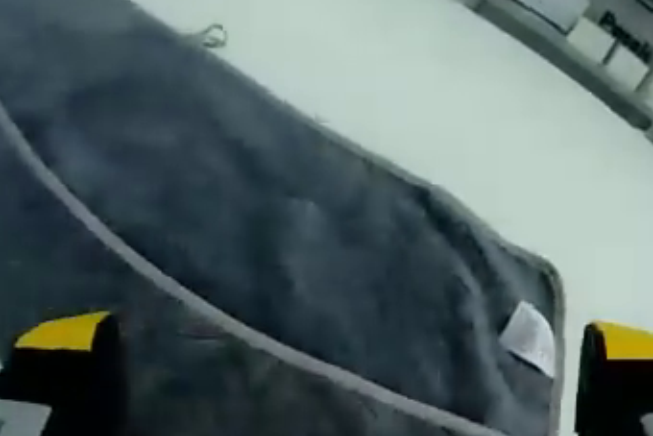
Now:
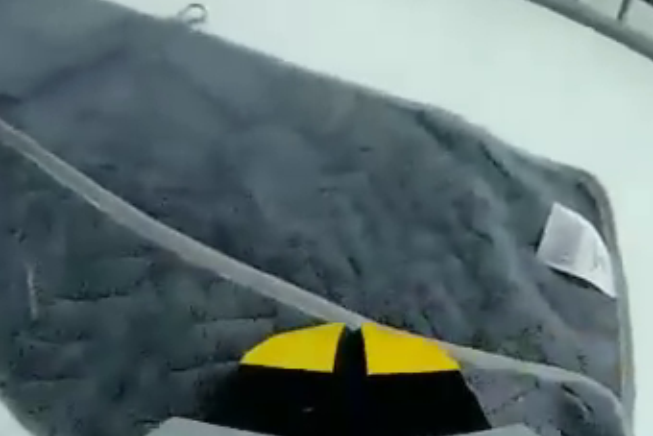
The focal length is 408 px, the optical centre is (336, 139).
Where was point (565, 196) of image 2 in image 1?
[530, 287]
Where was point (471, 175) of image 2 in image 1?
[458, 260]
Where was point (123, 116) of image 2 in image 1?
[154, 162]
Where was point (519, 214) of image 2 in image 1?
[492, 301]
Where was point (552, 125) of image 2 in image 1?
[528, 203]
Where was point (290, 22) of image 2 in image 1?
[306, 55]
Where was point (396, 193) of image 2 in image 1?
[398, 275]
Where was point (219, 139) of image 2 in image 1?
[249, 203]
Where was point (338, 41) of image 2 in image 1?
[350, 86]
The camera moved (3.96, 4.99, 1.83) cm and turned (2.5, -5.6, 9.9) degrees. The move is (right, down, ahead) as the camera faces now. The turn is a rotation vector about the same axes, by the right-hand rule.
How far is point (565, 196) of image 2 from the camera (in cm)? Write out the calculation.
Same point in image 1: (530, 287)
Lens distortion: too large to triangulate
Estimated depth ≈ 20.4 cm
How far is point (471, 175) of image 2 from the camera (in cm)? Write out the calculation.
Same point in image 1: (458, 260)
Lens distortion: too large to triangulate
Estimated depth ≈ 20.7 cm
